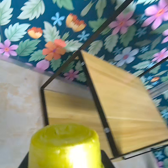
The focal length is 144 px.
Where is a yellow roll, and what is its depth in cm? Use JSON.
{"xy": [65, 160], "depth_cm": 6.5}
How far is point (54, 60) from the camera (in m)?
0.485
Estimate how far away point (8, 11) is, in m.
0.340
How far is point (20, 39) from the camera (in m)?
0.399
